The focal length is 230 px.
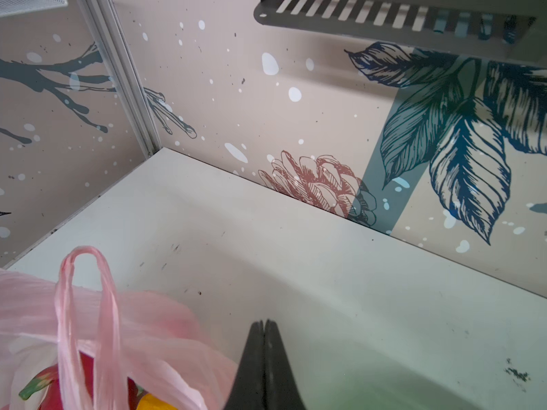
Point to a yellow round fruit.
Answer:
(149,402)

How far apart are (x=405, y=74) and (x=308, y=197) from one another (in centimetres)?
27.2

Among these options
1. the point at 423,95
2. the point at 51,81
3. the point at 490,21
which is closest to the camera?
the point at 490,21

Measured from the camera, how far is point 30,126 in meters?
0.40

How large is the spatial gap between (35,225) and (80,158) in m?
0.16

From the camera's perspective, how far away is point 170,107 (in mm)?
536

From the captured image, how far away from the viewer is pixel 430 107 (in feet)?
1.07

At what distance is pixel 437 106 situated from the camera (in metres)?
0.32

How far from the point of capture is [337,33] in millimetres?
184

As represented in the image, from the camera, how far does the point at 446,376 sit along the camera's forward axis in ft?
1.06

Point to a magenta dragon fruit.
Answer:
(47,380)

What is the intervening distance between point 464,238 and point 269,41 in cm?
45.7

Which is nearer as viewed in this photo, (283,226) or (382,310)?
(382,310)

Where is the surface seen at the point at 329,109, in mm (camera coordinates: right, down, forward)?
(92, -150, 387)

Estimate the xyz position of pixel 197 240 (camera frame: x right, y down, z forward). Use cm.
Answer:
(-14.7, 6.3, 43.8)

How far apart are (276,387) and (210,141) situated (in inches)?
21.53

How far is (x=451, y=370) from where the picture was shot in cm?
32.8

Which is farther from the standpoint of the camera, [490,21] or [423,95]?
[423,95]

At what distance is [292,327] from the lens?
1.157 ft
